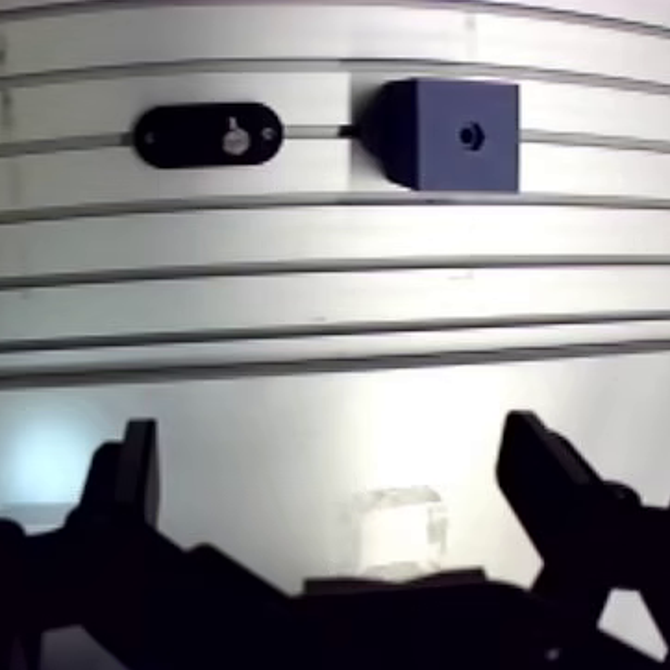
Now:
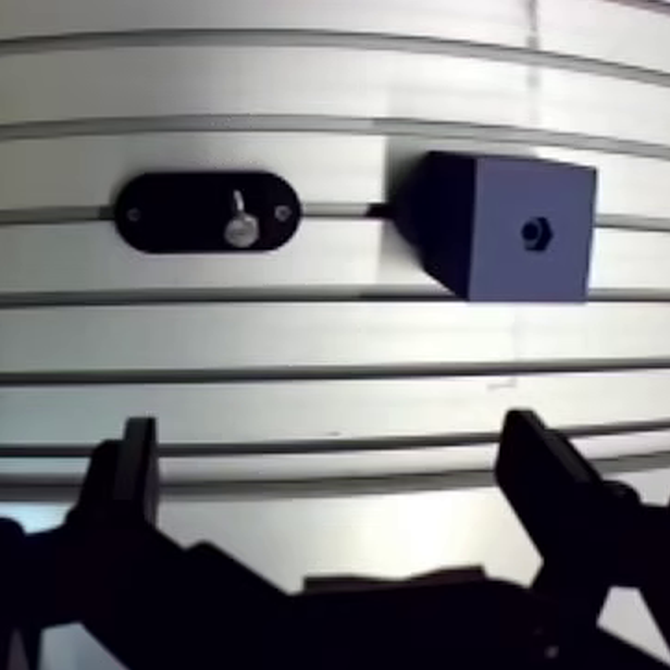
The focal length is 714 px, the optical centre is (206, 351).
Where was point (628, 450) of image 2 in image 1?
[581, 340]
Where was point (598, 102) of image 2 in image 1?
[528, 39]
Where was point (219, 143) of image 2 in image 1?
[215, 81]
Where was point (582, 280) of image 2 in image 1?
[514, 174]
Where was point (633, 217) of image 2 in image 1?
[566, 133]
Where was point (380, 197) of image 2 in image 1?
[347, 120]
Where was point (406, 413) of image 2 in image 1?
[380, 302]
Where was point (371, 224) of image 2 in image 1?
[341, 142]
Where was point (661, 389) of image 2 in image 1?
[608, 285]
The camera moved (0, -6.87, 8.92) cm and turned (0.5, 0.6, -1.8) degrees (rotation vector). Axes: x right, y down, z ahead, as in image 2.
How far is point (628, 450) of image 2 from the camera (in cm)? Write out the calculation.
In image 1: (581, 340)
Lens distortion: too large to triangulate
Estimated depth ≈ 46.1 cm
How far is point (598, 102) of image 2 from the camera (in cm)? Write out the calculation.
In image 1: (528, 39)
Lens distortion: too large to triangulate
Estimated depth ≈ 38.1 cm
